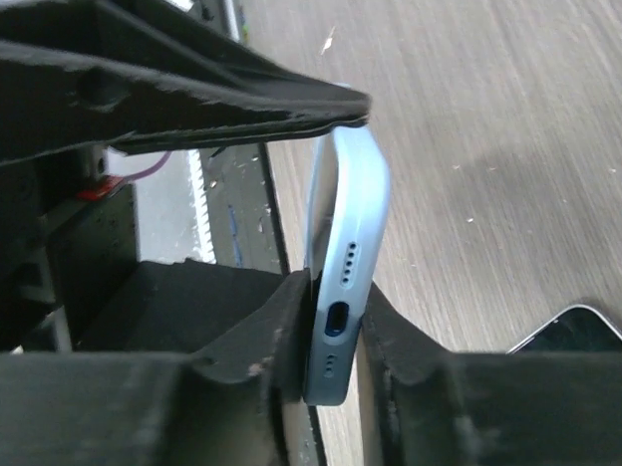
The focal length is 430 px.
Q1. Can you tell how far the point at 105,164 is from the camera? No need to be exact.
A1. Estimated at 0.16 meters.

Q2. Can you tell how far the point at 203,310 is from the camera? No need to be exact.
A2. Estimated at 0.16 meters.

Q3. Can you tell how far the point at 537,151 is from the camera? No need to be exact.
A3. Estimated at 0.22 meters.

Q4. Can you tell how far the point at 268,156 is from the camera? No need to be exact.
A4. Estimated at 0.41 meters.

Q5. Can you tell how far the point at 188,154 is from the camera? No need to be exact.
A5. Estimated at 0.53 meters.

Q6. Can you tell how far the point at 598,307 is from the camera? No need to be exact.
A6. Estimated at 0.20 meters.

